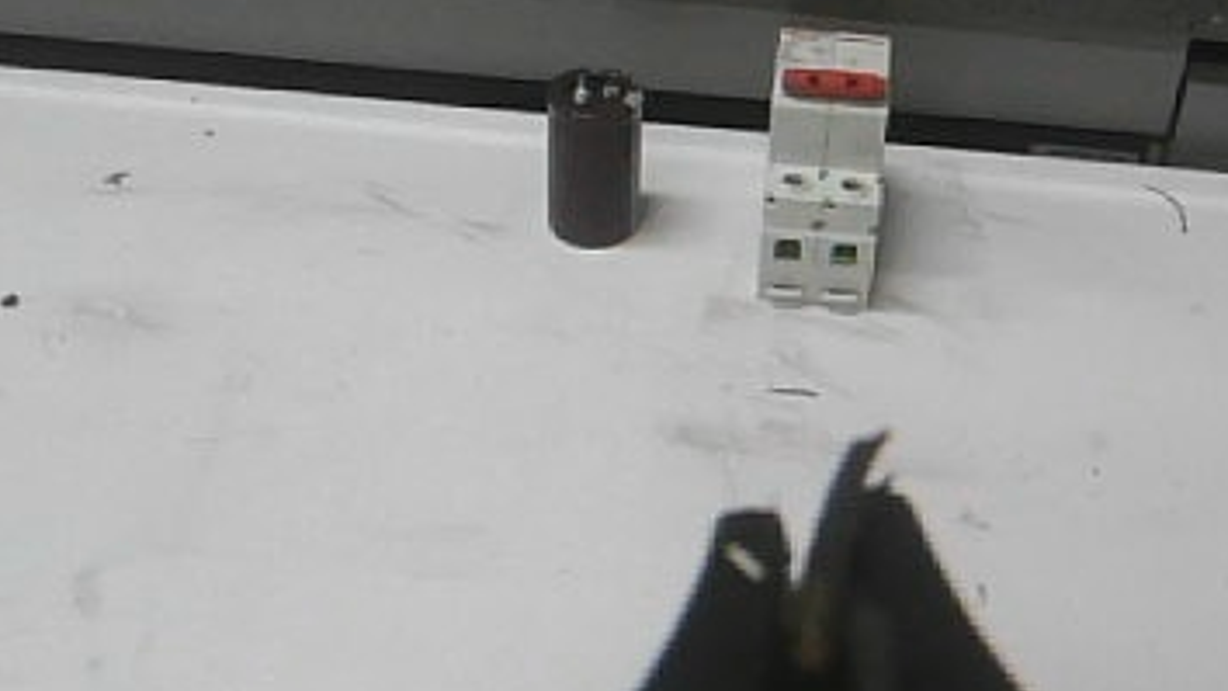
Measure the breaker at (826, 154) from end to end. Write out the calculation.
Physical size ≈ 8.4 cm
Endpoints: (816, 302), (835, 32)
Apparent size = √((835 - 816)² + (302 - 32)²) = 271 px
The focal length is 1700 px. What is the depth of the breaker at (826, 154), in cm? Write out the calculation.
Depth = focal length × physical size / apparent size = 1700 × 8.4 / 271 = 52.7 cm
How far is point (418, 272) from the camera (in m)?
0.533
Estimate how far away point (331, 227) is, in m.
0.549
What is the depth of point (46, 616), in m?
0.417
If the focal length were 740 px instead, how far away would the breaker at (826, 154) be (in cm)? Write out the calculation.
Depth = focal length × physical size / apparent size = 740 × 8.4 / 271 = 22.9 cm
